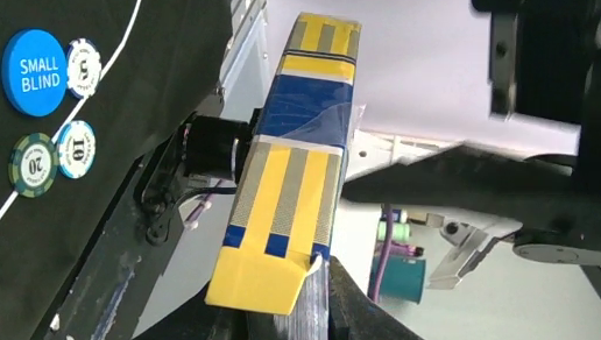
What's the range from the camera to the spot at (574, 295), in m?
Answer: Approximately 2.753 meters.
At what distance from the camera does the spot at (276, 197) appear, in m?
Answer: Approximately 0.103 meters.
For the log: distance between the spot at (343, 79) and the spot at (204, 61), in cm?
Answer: Approximately 43.7 centimeters.
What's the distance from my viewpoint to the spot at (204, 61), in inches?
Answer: Approximately 21.4 inches.
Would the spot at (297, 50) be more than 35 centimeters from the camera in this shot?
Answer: No.
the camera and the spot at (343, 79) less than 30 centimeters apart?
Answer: Yes.
